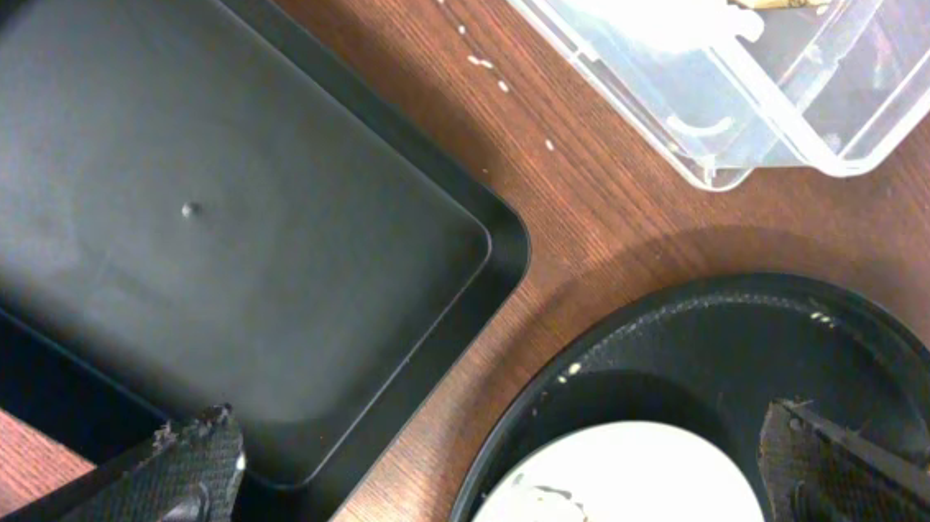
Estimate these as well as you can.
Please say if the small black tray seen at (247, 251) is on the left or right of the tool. left
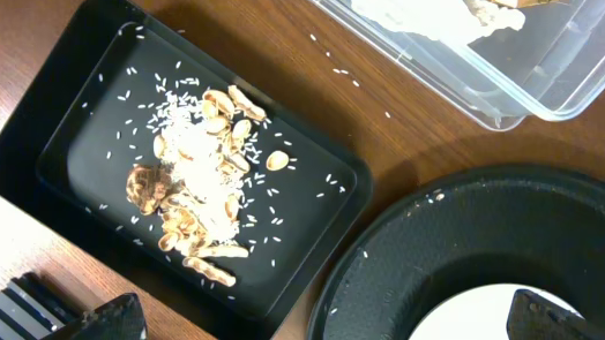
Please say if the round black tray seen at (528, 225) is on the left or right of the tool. right
